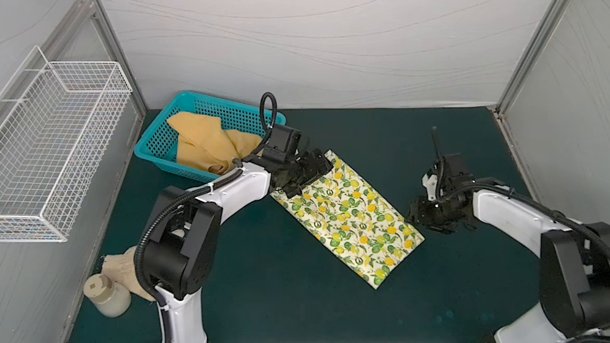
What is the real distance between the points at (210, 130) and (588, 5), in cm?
102.6
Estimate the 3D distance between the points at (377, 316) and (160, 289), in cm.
50.6
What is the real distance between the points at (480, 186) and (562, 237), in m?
0.20
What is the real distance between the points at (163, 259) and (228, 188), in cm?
14.0
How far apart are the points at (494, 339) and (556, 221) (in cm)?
28.0
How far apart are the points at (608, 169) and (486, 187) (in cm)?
38.3
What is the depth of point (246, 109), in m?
1.12
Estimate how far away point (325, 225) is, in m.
0.94
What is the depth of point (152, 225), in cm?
48.5
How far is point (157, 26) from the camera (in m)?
1.03
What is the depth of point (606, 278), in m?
0.49
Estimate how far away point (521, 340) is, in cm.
60.8
